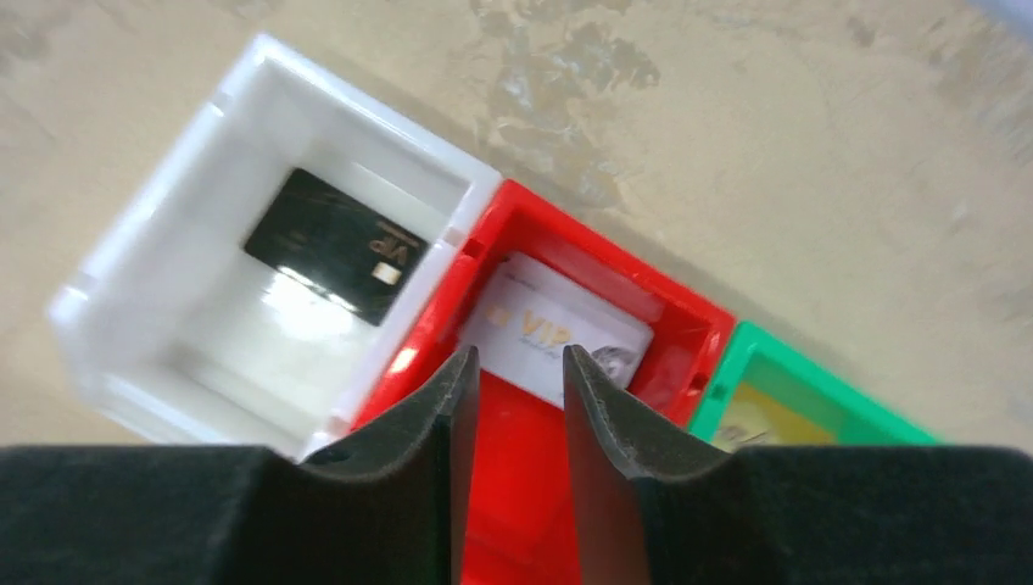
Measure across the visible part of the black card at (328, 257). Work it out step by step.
Real size ~ 5.4 cm
Opposite edges: (310, 289), (361, 203)
Size in the image = sqrt((361 - 310)**2 + (289 - 203)**2) = 100 px
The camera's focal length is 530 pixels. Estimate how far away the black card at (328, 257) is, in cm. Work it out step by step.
Distance = focal length * real size / size in the image = 530 * 5.4 / 100 = 28.6 cm
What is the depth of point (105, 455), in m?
0.034
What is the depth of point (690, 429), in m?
0.222
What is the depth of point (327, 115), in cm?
25.3
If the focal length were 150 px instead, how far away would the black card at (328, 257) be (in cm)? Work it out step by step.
Distance = focal length * real size / size in the image = 150 * 5.4 / 100 = 8.1 cm
